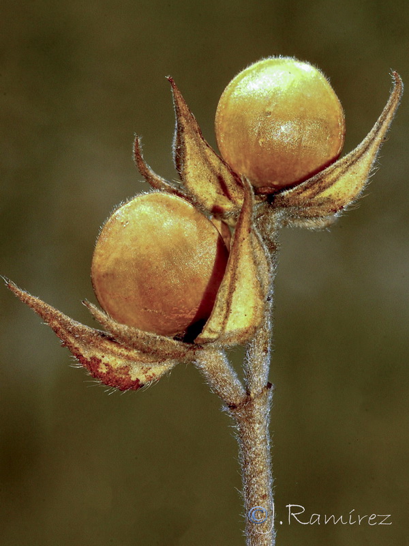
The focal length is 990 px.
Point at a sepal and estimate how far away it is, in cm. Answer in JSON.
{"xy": [99, 349], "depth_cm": 4.1}
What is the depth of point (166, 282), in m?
0.041
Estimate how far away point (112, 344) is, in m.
0.042
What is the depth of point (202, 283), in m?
0.041
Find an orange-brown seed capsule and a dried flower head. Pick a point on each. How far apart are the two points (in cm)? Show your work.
Orange-brown seed capsule: pixel (158, 264), depth ≈ 4.1 cm
Dried flower head: pixel (230, 197), depth ≈ 4.4 cm
Difference across the image ≈ 0.4 cm
Depth difference = 4.4 − 4.1 = 0.3 cm
Distance = √(difference across the image² + depth difference²) = √(0.4² + 0.3²) = 0.5 cm
